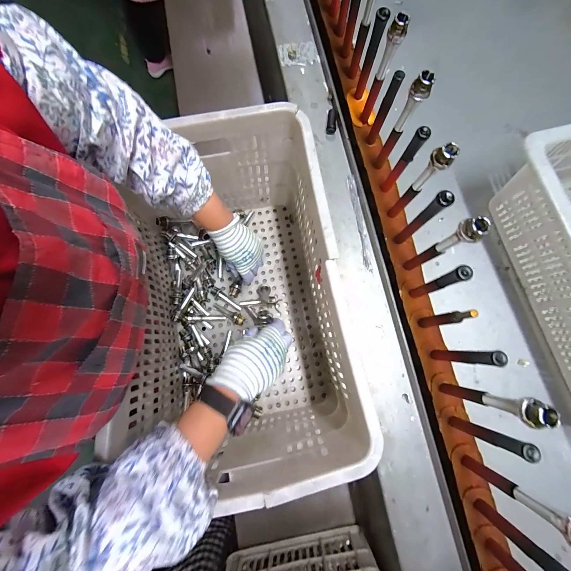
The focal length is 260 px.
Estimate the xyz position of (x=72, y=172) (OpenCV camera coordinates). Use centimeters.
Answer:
(-19.0, -10.1, 23.4)

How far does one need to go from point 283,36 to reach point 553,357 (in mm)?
859

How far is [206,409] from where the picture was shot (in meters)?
0.31

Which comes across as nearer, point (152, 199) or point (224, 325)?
point (152, 199)

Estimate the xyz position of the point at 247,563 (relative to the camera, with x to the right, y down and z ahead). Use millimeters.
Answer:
(-74, 551, 519)

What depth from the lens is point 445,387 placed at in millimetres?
405

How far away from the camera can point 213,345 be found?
61.1 centimetres

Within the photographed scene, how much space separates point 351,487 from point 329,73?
3.033ft

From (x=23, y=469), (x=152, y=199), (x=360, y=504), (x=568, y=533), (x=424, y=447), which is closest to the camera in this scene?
(x=23, y=469)

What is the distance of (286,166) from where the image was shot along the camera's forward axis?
542 mm

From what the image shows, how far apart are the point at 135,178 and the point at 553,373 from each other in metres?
0.75

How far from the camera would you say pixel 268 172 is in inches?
22.38

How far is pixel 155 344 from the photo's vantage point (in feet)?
1.51

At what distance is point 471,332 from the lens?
1.505ft

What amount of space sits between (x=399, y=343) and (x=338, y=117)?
45.4 centimetres

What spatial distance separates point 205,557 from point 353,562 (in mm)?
340

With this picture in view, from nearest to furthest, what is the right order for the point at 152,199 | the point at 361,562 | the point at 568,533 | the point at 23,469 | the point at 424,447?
the point at 23,469, the point at 568,533, the point at 152,199, the point at 424,447, the point at 361,562

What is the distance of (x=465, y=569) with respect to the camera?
1.266 ft

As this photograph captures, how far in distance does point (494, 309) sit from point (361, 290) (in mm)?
235

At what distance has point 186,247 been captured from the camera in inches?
24.62

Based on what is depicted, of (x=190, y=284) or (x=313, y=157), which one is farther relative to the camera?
(x=190, y=284)

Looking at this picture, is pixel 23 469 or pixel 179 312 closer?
pixel 23 469

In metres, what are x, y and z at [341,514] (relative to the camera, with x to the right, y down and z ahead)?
(0.122, 0.503, 0.574)
